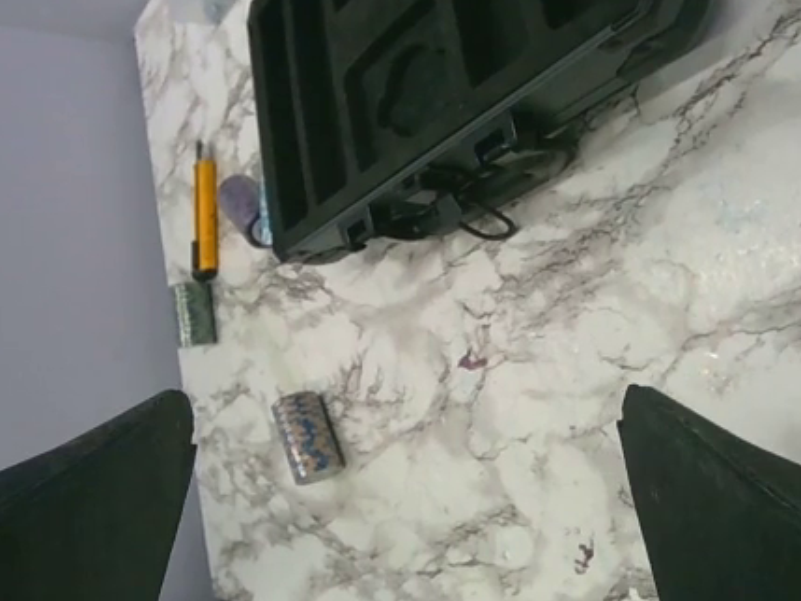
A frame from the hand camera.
For the fingers to line up with the case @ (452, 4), the hand should shift 16 mm to the right.
Along where the gripper points, the separation between its tips and the case is 269 mm.
